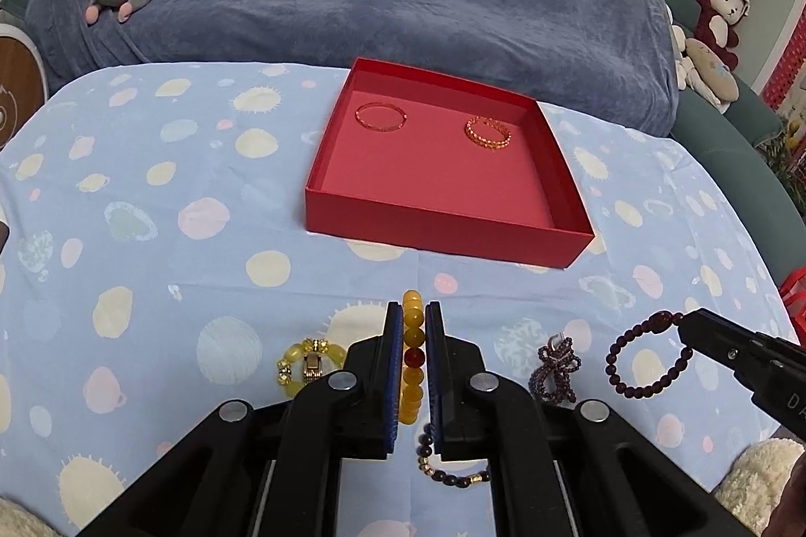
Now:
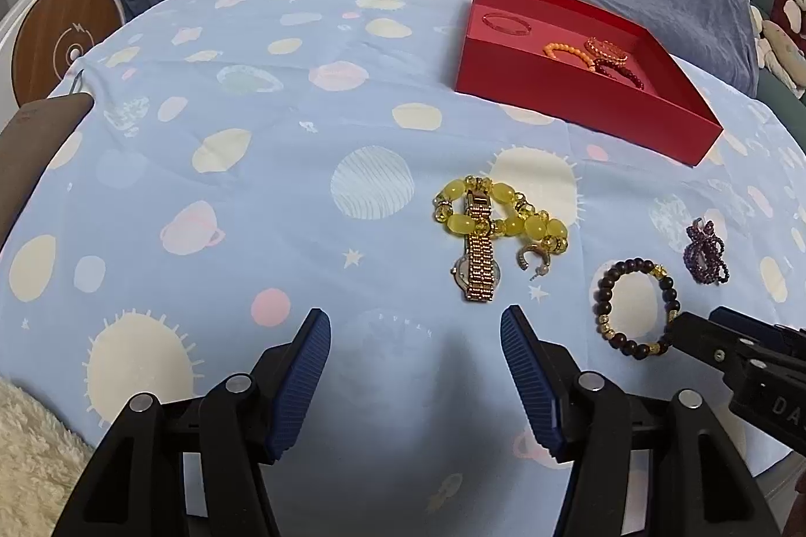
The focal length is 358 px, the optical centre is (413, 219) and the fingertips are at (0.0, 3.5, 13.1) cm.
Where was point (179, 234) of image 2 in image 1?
[95, 394]
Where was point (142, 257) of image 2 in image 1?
[74, 412]
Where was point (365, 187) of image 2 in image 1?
[223, 355]
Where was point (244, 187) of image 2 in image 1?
[133, 356]
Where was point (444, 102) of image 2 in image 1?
[294, 247]
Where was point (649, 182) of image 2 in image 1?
[496, 312]
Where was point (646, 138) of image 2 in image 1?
[507, 253]
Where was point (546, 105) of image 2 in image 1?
[396, 238]
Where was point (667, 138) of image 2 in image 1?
[531, 250]
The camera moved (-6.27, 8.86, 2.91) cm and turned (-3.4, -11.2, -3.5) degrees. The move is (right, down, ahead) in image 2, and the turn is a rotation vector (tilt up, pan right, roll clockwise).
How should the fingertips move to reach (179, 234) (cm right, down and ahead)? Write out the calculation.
Same point in image 1: (95, 394)
Lens distortion: too large to triangulate
Depth by eye ~ 16.5 cm
Right of the camera ~ -12.8 cm
Down from the camera ~ 0.8 cm
From the fingertips = (right, down, depth) - fingertips = (-12.8, 0.8, 16.5) - (0.0, 3.5, 13.1) = (-12.8, -2.7, 3.4) cm
Would the fingertips close on that exact spot? no
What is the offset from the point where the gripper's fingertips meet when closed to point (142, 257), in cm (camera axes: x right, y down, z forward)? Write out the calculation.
Same point in image 1: (74, 412)
Lens distortion: too large to triangulate
Depth by eye ~ 15.3 cm
Right of the camera ~ -14.7 cm
Down from the camera ~ 2.1 cm
From the fingertips = (right, down, depth) - fingertips = (-14.7, 2.1, 15.3) - (0.0, 3.5, 13.1) = (-14.7, -1.4, 2.2) cm
Would the fingertips close on that exact spot? no
